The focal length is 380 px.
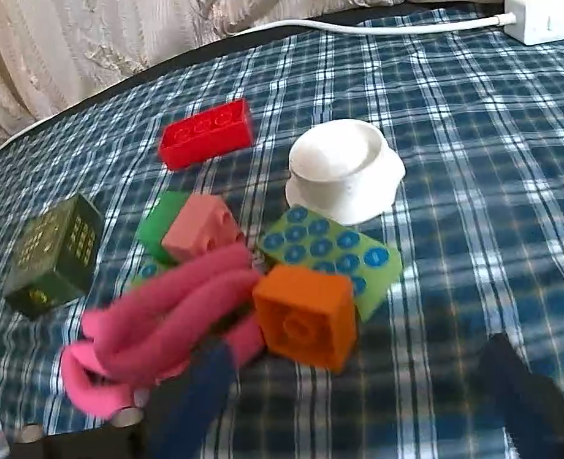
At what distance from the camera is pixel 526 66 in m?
0.22

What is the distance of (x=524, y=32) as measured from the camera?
0.769ft

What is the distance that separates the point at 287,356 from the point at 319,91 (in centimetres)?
19.9

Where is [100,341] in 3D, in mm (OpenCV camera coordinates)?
(-73, 42, 132)

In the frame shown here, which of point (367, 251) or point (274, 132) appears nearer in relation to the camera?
point (367, 251)

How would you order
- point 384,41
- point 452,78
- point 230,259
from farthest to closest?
1. point 384,41
2. point 452,78
3. point 230,259

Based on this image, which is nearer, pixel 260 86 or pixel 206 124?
pixel 206 124

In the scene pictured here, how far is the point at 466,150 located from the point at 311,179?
0.294ft

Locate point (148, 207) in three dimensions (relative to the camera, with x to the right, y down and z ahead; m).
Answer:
(-0.092, -0.015, 0.248)

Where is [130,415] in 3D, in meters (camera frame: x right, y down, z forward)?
(-0.037, 0.042, 0.076)

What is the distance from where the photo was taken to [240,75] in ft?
1.09

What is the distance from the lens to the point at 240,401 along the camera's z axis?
14.3cm

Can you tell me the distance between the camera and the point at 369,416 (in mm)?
124

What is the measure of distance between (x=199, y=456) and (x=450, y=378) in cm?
10.4

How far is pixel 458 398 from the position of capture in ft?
0.38

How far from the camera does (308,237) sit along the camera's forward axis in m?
0.17

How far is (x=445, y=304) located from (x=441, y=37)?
25.1 cm

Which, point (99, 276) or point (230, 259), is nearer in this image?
point (230, 259)

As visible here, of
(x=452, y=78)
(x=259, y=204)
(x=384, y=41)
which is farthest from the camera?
(x=384, y=41)

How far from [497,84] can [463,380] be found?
0.670ft

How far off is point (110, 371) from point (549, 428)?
0.14 meters

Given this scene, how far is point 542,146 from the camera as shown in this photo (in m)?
0.17

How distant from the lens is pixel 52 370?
0.19 m
